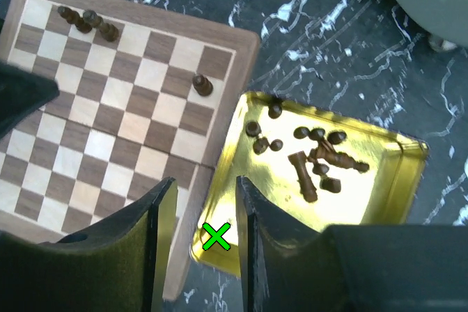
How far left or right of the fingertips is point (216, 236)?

5 mm to the right

